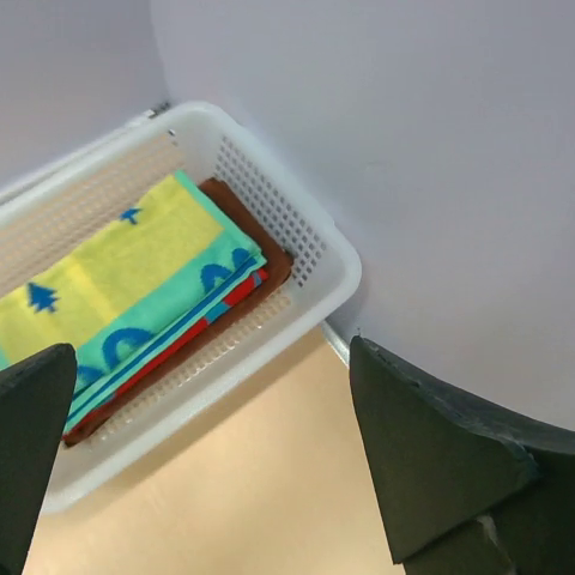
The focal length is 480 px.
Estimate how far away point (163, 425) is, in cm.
37.7
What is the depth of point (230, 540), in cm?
43.1
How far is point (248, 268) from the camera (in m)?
0.46
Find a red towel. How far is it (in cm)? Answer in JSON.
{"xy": [191, 334], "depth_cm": 45.1}
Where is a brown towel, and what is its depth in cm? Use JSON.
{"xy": [261, 246], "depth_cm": 47.5}
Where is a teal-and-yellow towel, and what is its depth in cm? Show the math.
Position in the image: (129, 282)
Opposite edges: (75, 247), (163, 349)
Size in the image = sqrt((163 - 75)^2 + (349 - 247)^2) = 135 px
True size: about 13.4 cm
Distance from the camera = focal length * true size / size in the image = 480 * 13.4 / 135 = 47.6 cm
